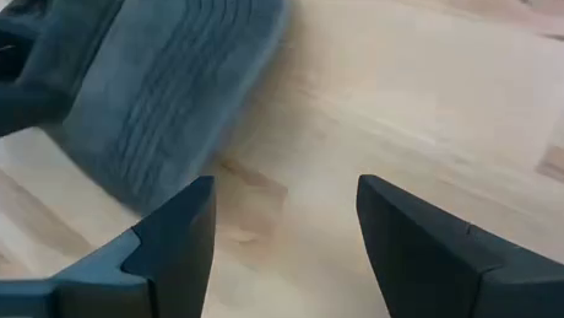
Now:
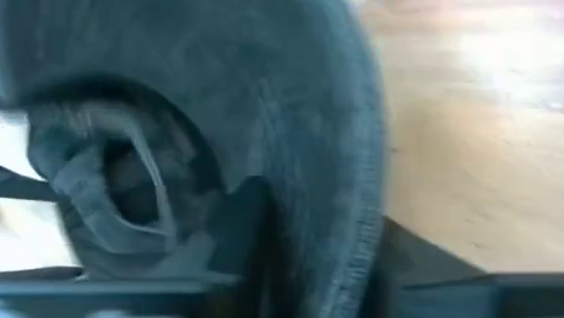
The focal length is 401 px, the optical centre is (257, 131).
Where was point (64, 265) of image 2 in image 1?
out of view
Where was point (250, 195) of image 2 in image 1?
on the gripper
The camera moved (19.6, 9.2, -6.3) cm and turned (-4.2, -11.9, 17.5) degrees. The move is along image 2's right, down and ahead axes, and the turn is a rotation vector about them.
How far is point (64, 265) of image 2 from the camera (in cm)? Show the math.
In image 1: out of view, so can't triangulate
Depth by eye: about 28.5 cm
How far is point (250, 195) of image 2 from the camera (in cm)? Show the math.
In image 1: it moves with the camera, so can't triangulate
Depth by eye: about 9.1 cm
